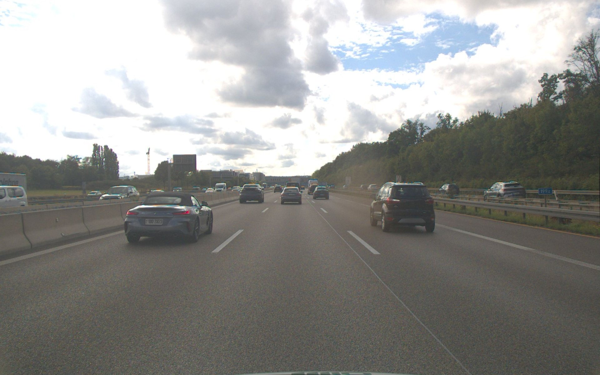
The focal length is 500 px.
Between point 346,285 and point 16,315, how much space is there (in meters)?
4.43

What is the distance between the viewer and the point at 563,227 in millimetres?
18668

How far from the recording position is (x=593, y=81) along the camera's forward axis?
185 ft

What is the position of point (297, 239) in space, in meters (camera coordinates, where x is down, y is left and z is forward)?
(1.50, 0.20, 14.42)

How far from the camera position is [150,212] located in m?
11.2

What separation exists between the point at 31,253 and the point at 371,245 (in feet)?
26.6

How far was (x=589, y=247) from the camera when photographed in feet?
41.3

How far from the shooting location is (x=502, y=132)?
68.7m

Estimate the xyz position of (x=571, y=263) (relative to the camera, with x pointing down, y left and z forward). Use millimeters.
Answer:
(1487, -5276, 10003)

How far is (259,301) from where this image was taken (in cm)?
669

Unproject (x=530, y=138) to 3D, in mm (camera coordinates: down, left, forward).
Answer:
(-5090, -26251, 58762)

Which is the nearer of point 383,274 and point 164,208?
point 383,274

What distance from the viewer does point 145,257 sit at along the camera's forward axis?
1088 cm

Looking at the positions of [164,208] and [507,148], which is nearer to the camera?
[164,208]

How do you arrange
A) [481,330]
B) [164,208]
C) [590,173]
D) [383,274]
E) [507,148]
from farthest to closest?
1. [507,148]
2. [590,173]
3. [164,208]
4. [383,274]
5. [481,330]

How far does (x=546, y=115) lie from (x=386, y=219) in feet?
149

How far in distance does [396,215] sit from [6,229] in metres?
10.6

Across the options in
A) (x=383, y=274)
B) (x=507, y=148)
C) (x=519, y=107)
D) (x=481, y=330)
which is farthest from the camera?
(x=519, y=107)

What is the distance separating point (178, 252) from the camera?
11625 millimetres

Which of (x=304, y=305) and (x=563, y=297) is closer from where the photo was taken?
(x=304, y=305)

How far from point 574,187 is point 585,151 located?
18.3 ft

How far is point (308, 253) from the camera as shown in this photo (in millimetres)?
11435

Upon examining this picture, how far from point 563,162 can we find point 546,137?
22.5 ft
